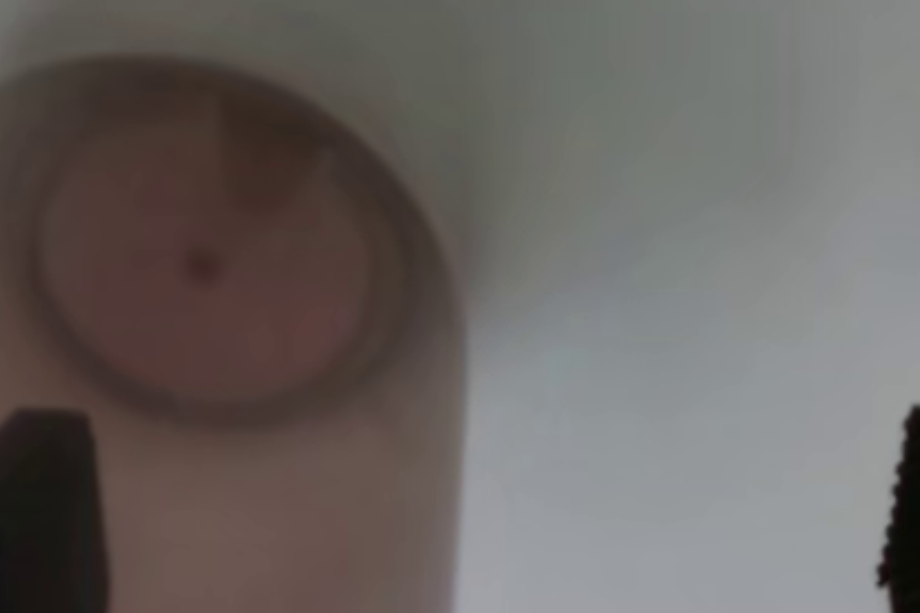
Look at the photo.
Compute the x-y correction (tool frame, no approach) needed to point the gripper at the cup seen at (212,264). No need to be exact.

3 cm to the left / 0 cm up.

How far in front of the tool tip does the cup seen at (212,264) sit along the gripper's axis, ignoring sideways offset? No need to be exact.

3 cm.

